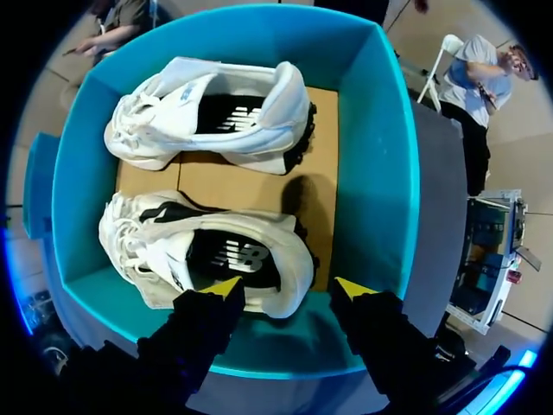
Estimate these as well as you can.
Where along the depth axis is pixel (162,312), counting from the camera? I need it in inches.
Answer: 5.1
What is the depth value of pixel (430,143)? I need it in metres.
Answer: 0.236
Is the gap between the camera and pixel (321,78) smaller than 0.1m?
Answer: No
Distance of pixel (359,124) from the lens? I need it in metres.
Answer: 0.154
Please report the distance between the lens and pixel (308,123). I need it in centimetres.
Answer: 14.2
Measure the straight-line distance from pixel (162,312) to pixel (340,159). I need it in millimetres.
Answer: 264
